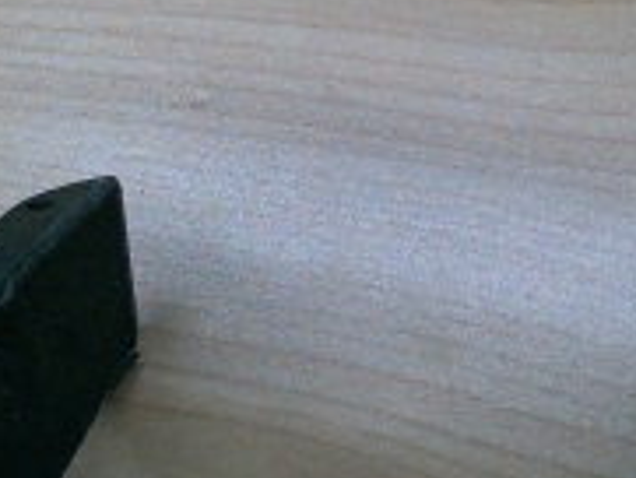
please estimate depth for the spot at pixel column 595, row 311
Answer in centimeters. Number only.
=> 10.1
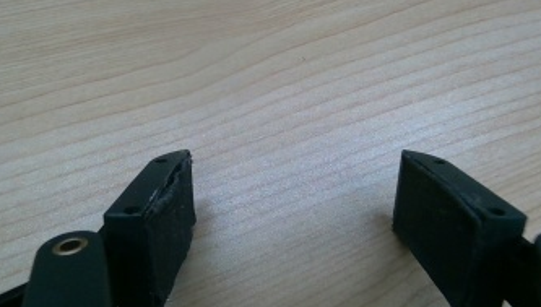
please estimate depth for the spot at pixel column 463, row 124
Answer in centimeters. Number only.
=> 12.8
